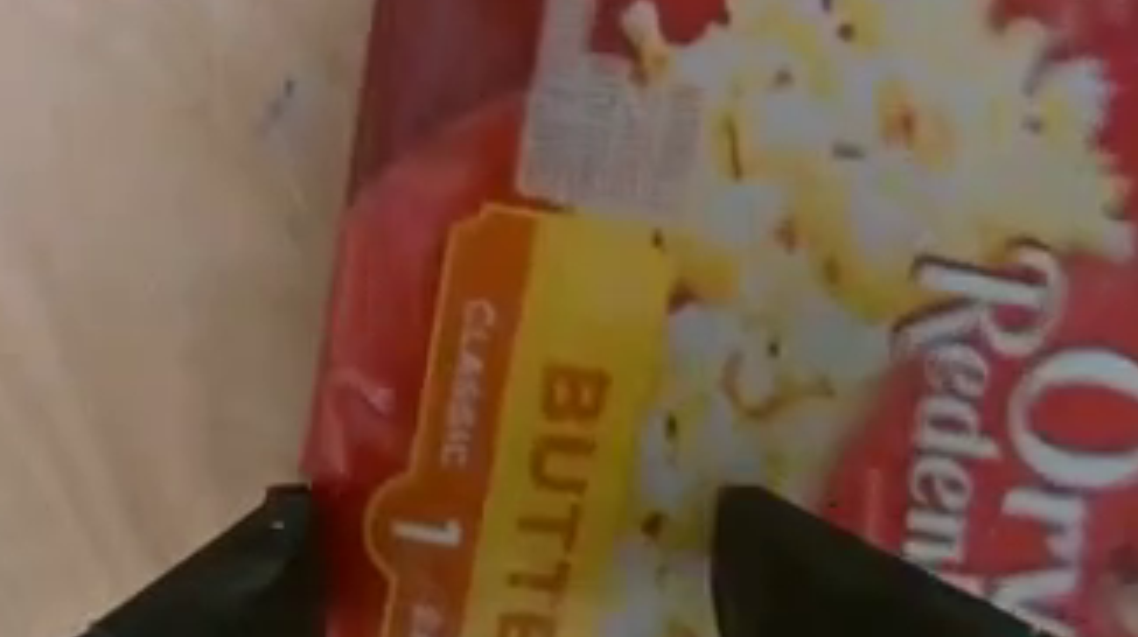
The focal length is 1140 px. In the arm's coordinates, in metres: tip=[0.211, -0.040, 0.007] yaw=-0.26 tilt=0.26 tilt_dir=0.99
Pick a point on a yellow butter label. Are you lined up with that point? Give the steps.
Yellow butter label: at (526, 540)
Spot straight below the gripper: (537, 555)
Error right in the picture ≈ -0.002 m
Error up in the picture ≈ 0.003 m
Picture right, in the arm's axes = (cos(yaw), sin(yaw)) = (cos(-0.26), sin(-0.26)) = (0.966, -0.257)
Picture up, in the arm's axes = (-sin(yaw), cos(yaw)) = (0.257, 0.966)
Move = error right * picture right + error up * picture up = -0.002 * (0.966, -0.257) + 0.003 * (0.257, 0.966) = (-0.001, 0.003) m
Target = tip + move = (0.211, -0.040) + (-0.001, 0.003) = (0.210, -0.037) m
Length of the move = sqrt((-0.001)^2 + 0.003^2) = 0.003 m
Lined up (within 0.02 m)? 0.003 < 0.02, so yes
